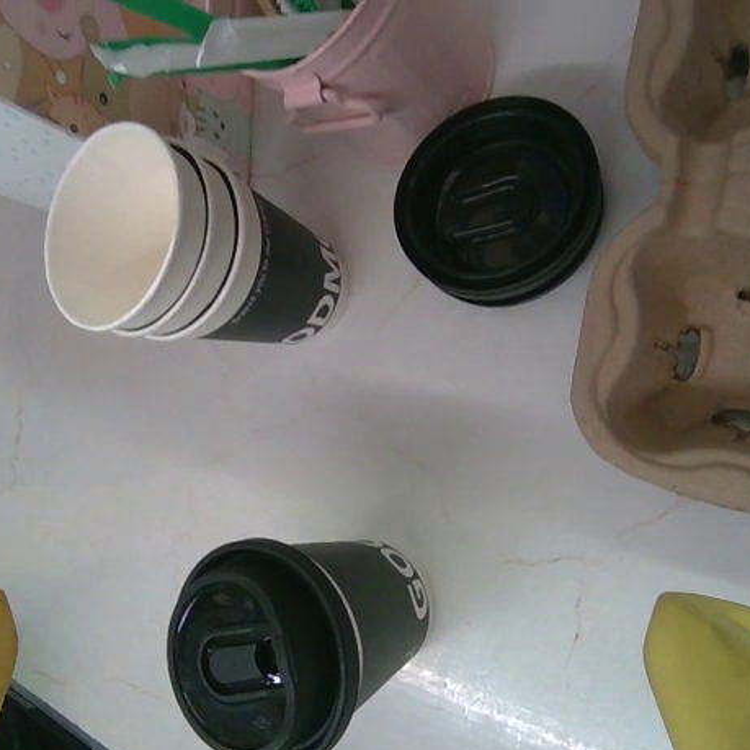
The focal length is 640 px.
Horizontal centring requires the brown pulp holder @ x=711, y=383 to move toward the left.
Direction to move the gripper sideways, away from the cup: right.
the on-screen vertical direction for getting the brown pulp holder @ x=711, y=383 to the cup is down
